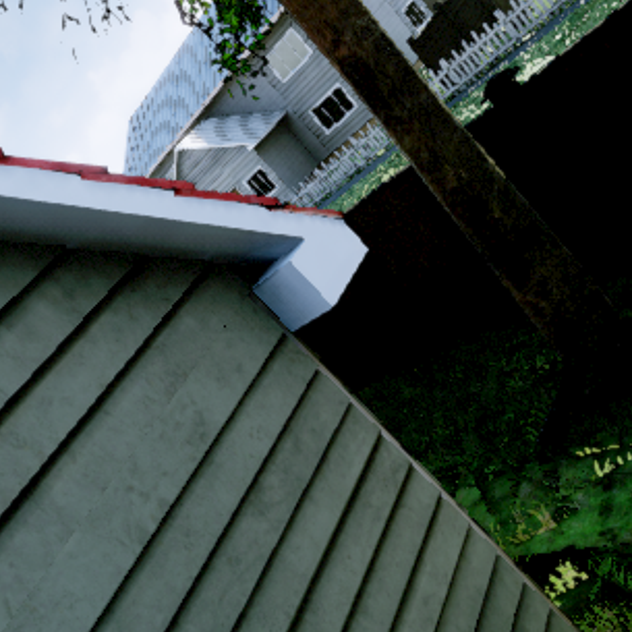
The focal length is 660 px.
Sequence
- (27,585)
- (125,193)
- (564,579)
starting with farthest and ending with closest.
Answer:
(564,579), (125,193), (27,585)

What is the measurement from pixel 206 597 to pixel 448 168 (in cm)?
441

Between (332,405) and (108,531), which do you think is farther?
(332,405)

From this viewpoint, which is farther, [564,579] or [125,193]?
[564,579]

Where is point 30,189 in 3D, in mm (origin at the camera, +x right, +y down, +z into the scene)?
(-1044, -457, 2363)

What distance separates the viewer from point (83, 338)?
260cm

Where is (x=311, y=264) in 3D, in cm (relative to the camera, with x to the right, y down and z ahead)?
(-4, -22, 325)

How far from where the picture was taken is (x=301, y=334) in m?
10.3

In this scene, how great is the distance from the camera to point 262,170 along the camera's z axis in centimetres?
3196

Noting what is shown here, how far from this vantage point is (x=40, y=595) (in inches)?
80.6

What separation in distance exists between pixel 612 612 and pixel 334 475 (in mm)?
2616

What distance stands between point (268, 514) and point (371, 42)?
164 inches

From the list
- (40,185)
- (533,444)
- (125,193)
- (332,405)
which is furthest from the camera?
(533,444)

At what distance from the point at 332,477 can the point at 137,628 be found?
49.3 inches

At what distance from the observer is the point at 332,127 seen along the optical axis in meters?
33.0

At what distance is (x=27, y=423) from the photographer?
90.1 inches

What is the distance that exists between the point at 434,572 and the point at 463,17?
26826 mm

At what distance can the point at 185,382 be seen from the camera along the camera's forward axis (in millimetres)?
2836

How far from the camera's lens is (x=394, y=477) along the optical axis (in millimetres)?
3467

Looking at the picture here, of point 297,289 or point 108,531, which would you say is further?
point 297,289

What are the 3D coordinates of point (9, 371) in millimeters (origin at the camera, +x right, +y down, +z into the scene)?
(-1146, 202, 2317)

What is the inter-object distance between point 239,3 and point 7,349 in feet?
25.9

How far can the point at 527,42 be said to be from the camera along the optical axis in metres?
22.3
